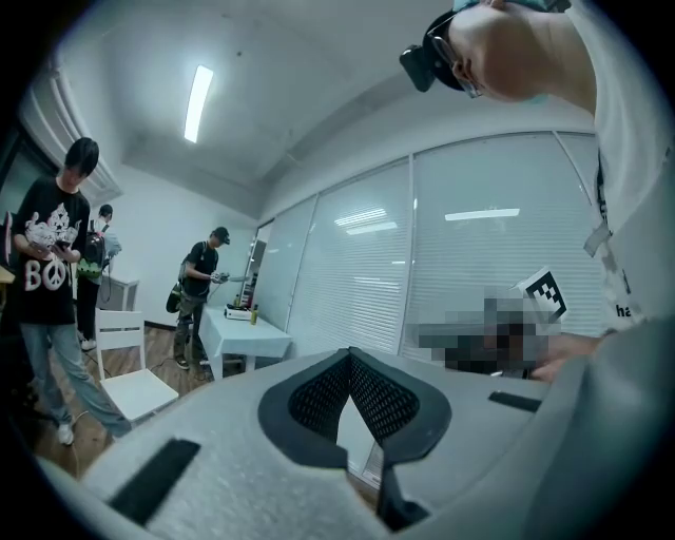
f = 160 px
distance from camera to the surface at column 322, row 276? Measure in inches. approx. 51.5 inches
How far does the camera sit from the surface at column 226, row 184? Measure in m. approx. 2.517 meters
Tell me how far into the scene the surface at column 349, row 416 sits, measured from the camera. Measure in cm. approx. 84.0 centimeters
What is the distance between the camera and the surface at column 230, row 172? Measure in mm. approx. 2546 millimeters
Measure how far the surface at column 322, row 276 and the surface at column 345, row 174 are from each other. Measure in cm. approx. 105.6 centimeters
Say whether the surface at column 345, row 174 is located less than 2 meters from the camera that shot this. yes
